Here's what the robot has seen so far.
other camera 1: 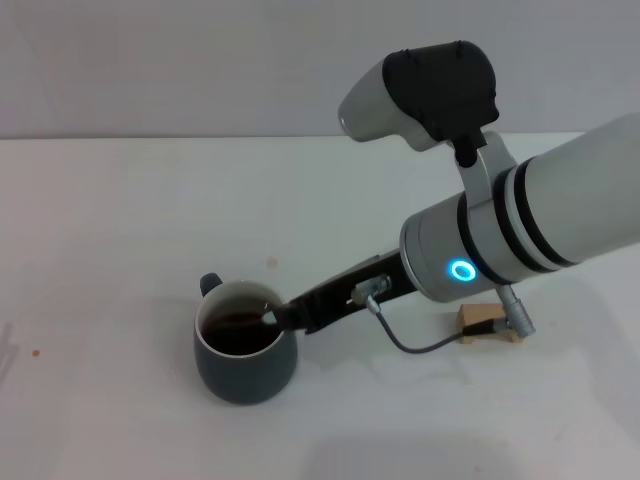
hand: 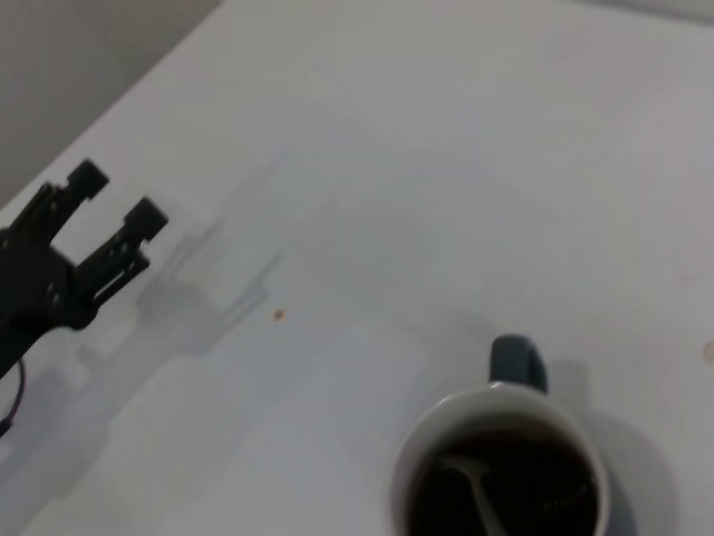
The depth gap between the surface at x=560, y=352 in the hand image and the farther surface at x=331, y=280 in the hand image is 0.078 m.
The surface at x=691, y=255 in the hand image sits 0.340 m from the camera.
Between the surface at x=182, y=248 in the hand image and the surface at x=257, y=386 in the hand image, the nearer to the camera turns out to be the surface at x=257, y=386 in the hand image.
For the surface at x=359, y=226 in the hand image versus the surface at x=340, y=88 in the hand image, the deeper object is the surface at x=340, y=88 in the hand image.
